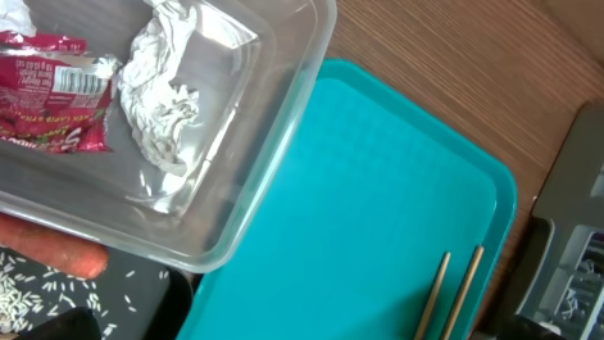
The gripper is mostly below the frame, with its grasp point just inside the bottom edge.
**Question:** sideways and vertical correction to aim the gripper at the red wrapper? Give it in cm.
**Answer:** 16.8 cm to the left and 1.0 cm up.

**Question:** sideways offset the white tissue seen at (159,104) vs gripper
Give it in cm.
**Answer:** 9.4 cm to the left.

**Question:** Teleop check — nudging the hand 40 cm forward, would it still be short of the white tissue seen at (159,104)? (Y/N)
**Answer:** N.

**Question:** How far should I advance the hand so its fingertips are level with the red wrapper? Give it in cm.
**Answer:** About 18.5 cm.

